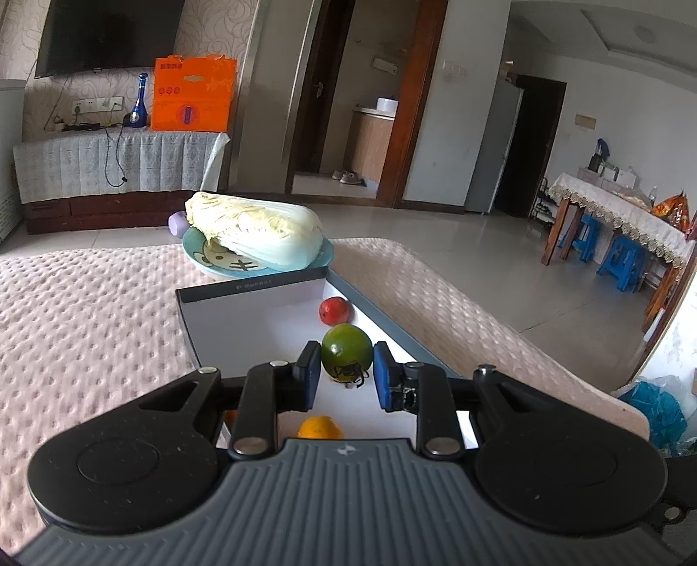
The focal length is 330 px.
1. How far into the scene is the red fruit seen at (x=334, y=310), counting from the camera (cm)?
Around 33.3 centimeters.
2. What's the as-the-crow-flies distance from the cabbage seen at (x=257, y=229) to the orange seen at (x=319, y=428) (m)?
Around 0.264 meters.
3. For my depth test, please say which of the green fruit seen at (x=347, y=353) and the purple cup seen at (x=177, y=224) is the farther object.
The purple cup.
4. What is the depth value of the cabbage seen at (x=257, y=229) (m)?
Around 0.386 meters.
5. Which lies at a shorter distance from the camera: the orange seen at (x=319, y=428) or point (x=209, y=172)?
The orange seen at (x=319, y=428).
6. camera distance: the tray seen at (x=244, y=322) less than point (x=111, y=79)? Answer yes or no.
Yes.
